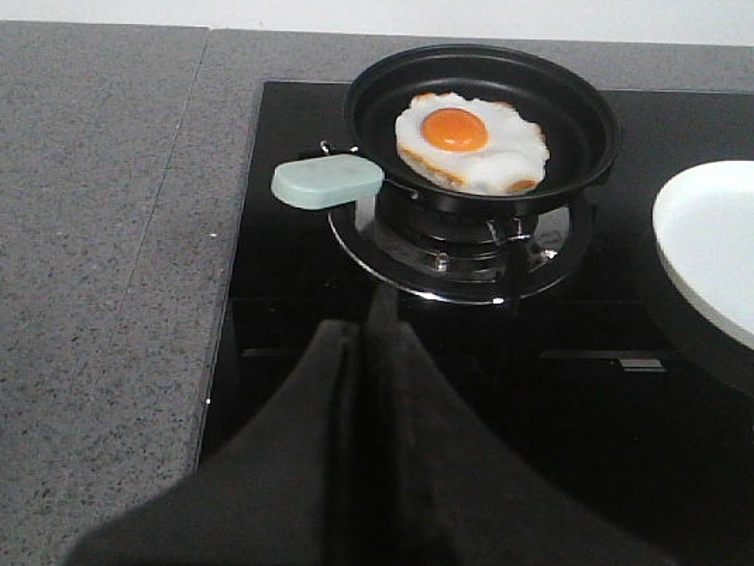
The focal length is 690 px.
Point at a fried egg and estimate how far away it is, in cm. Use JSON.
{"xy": [470, 144], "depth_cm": 40.8}
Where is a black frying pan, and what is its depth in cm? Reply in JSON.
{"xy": [582, 117], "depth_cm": 43.1}
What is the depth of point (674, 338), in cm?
39.9
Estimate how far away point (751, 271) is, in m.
0.436
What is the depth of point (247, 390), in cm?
36.1
